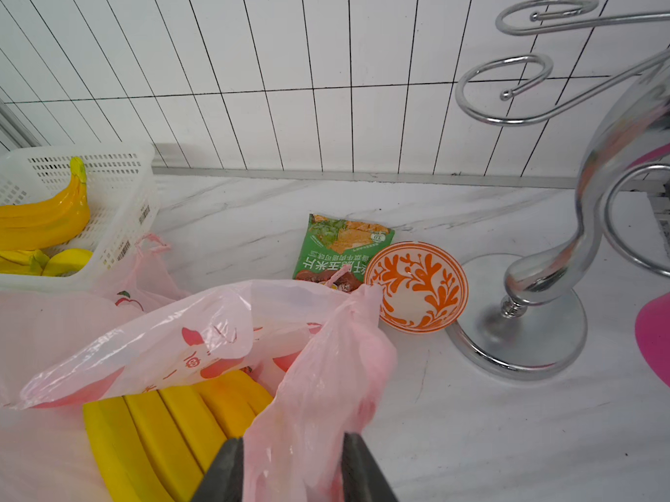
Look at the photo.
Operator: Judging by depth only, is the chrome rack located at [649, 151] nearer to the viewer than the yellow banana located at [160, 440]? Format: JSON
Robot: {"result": true}
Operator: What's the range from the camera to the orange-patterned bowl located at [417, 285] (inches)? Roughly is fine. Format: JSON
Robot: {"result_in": 17}
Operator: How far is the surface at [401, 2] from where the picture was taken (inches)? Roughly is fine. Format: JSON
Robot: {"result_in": 16}
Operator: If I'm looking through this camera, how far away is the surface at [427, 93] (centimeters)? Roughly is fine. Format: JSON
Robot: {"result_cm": 49}
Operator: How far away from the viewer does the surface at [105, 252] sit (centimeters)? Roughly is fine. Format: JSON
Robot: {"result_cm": 42}
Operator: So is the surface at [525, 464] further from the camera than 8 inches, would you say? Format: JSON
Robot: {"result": true}
